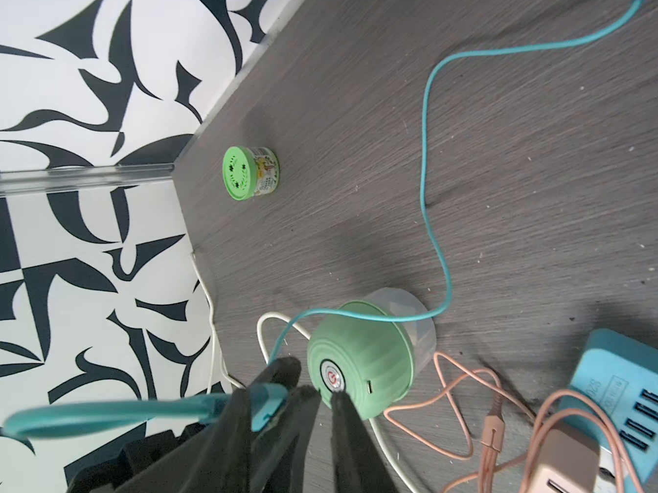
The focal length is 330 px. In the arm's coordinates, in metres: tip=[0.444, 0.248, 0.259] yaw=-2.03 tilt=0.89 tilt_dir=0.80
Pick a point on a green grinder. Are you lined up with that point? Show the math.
Green grinder: pixel (364, 371)
Spot straight below the gripper: (548, 244)
Offset right in the picture ≈ -0.077 m
Offset up in the picture ≈ -0.093 m
Picture right, in the arm's axes = (cos(yaw), sin(yaw)) = (cos(-2.03), sin(-2.03)) = (-0.443, -0.896)
Picture up, in the arm's axes = (-sin(yaw), cos(yaw)) = (0.896, -0.443)
Move = offset right × picture right + offset up × picture up = -0.077 × (-0.443, -0.896) + (-0.093) × (0.896, -0.443) = (-0.049, 0.110) m
New position = tip + move = (0.444, 0.248) + (-0.049, 0.110) = (0.395, 0.358) m
Length of the move = √((-0.049)² + 0.110²) = 0.120 m
Lined up (within 0.02 m)? 0.120 ≥ 0.02, so no
